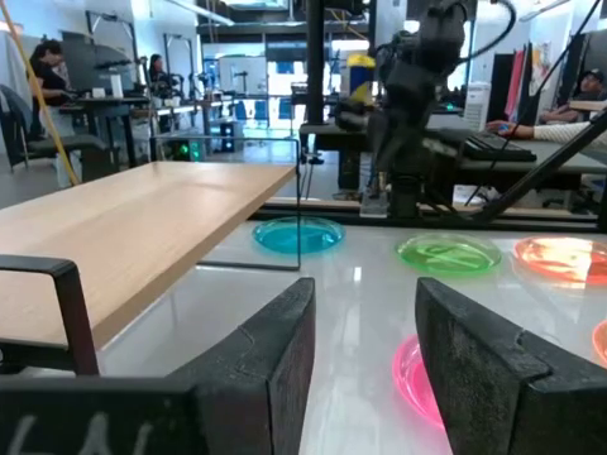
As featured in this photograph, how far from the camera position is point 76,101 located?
342.9 cm

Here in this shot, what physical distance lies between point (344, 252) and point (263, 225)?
170 millimetres

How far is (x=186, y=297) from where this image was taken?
1.658 ft

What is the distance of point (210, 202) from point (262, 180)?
9.7 cm

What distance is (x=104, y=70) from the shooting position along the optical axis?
3.644 m

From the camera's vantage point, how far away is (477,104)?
3.085m

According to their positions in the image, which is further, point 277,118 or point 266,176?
point 277,118

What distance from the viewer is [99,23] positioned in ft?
14.642

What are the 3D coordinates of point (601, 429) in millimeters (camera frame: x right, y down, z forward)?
(31, 21, 40)

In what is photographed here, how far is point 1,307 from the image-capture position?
0.194 metres

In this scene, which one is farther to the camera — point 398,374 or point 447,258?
point 447,258

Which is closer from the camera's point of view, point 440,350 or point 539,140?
point 440,350

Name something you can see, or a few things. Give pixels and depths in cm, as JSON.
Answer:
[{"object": "table", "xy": [364, 341], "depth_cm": 40.6}]

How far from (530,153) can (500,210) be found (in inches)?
15.84

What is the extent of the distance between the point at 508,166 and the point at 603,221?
1.119 feet

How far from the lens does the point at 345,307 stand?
470 mm

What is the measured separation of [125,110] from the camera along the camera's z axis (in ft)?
11.924

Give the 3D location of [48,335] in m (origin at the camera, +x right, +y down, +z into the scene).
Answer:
(-0.104, 0.044, 0.173)
